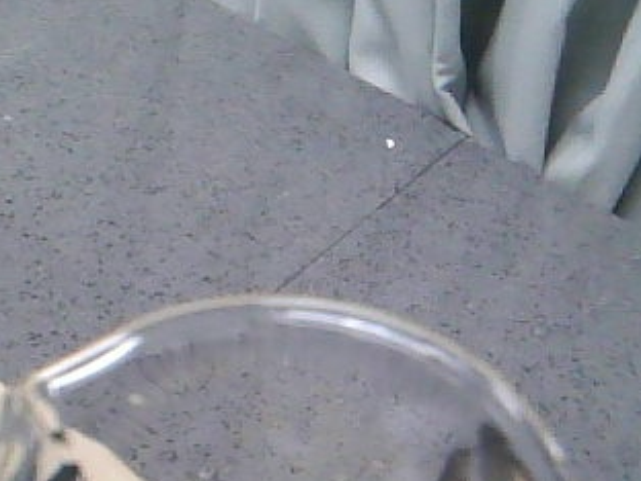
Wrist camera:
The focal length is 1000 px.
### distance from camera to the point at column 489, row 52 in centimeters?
54.3 centimetres

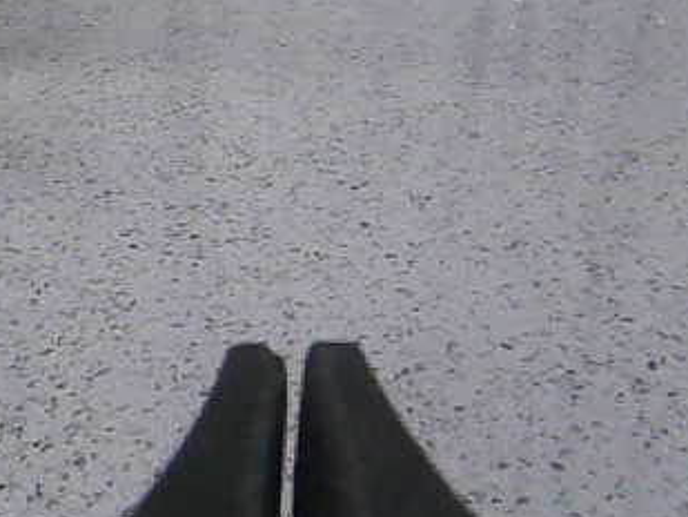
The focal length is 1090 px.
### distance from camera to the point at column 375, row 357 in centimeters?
26.8 centimetres

